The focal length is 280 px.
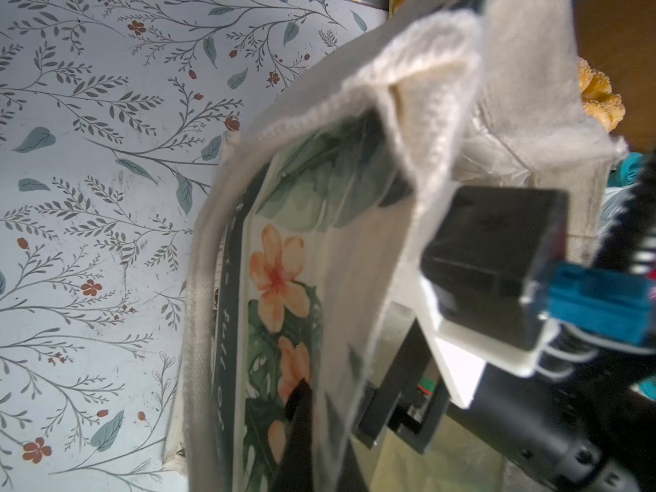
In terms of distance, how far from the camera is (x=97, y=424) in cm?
23.2

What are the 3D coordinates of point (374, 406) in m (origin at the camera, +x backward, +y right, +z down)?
(-0.127, 0.021, 0.068)

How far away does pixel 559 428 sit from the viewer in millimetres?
126

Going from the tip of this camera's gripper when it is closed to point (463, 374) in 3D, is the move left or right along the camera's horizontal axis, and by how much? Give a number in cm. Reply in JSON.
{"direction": "right", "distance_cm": 6.0}

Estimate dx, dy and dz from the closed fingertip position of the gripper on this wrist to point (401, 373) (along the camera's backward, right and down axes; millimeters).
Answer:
(-37, 39, 5)

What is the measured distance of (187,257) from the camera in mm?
268

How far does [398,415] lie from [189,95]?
1.070 feet

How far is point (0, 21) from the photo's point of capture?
238 mm

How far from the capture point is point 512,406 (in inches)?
5.13

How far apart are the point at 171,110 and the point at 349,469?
32.7 centimetres

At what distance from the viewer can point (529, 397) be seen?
0.428 ft

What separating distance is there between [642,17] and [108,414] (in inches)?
29.43

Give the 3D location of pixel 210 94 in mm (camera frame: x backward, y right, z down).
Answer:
(-294, -128, -154)

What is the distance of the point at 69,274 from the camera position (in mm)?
236

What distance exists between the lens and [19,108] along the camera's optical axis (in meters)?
0.236

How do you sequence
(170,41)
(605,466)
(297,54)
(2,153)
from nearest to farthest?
(605,466) → (2,153) → (170,41) → (297,54)

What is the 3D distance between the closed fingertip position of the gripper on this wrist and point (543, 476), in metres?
0.121

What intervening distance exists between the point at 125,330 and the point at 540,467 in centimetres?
30.7

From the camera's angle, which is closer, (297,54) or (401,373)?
(401,373)

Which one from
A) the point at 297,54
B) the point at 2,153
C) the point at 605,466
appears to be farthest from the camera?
the point at 297,54

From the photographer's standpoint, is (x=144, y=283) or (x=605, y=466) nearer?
(x=605, y=466)

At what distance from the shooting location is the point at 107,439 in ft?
0.764

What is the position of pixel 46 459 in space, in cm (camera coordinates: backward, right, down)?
(-21.8, -23.5, 16.6)

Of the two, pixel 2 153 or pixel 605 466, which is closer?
pixel 605 466

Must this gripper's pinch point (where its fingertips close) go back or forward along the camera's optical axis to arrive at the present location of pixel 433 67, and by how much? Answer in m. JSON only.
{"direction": "back", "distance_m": 0.040}

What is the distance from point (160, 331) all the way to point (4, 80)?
0.253m
